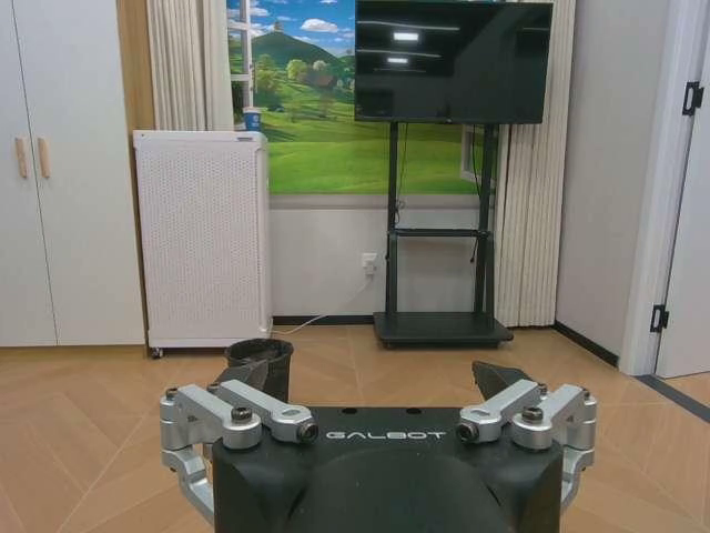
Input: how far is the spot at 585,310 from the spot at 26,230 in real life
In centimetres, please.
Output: ~271.5 centimetres
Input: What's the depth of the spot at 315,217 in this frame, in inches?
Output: ~97.1 inches
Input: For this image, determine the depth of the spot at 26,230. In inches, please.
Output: ~74.4 inches
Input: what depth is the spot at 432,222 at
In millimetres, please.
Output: ~2517 millimetres
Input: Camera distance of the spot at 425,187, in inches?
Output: ~97.3 inches
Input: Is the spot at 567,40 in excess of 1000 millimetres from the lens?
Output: Yes
